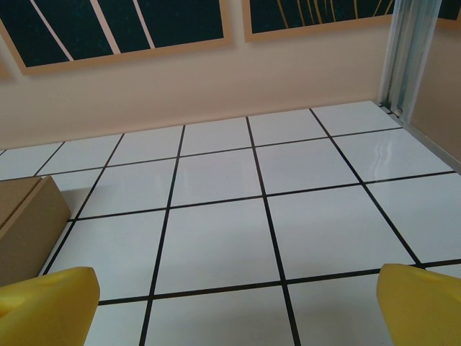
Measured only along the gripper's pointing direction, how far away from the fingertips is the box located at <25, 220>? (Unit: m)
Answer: 0.125
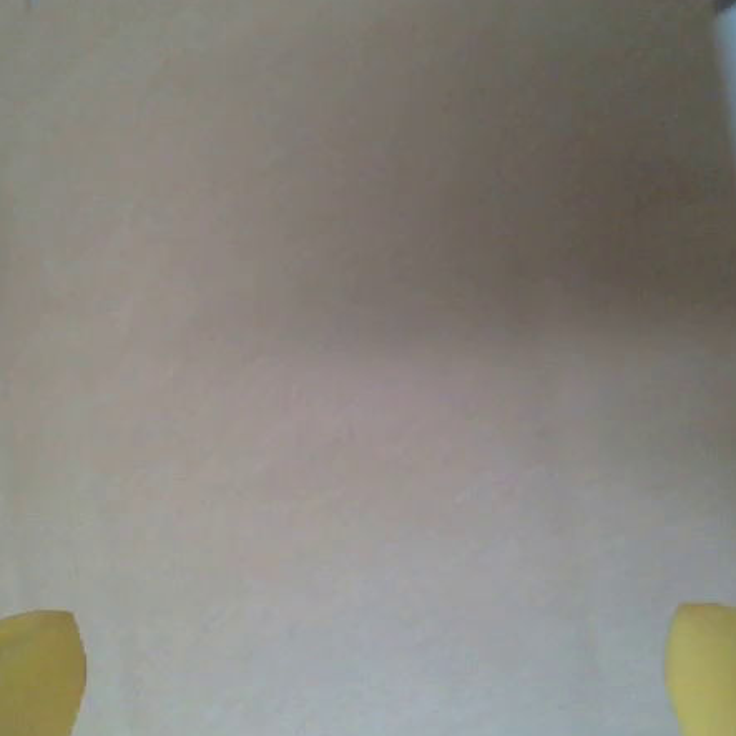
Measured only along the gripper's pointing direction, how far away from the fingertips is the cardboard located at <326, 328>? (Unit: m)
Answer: 0.108
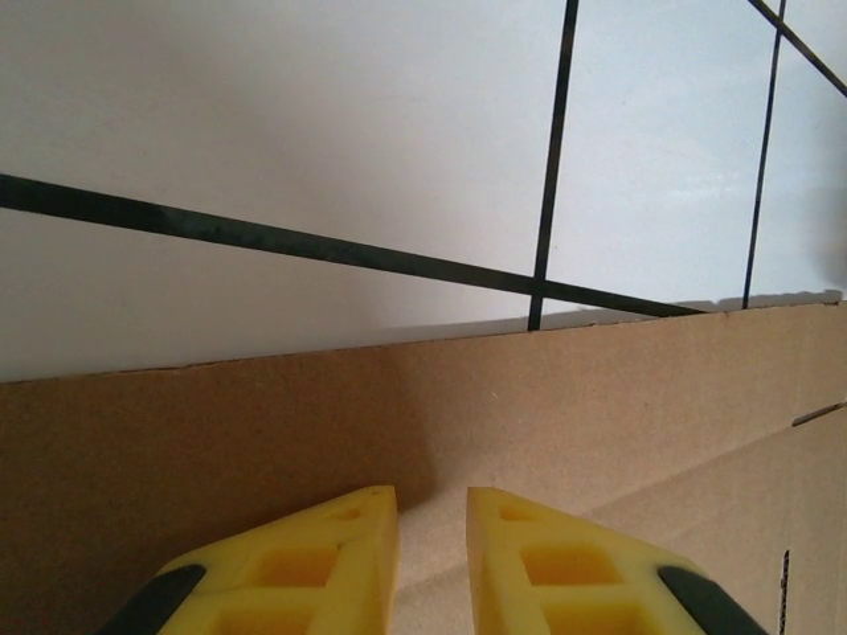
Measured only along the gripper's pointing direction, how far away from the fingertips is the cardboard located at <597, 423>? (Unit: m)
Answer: 0.037
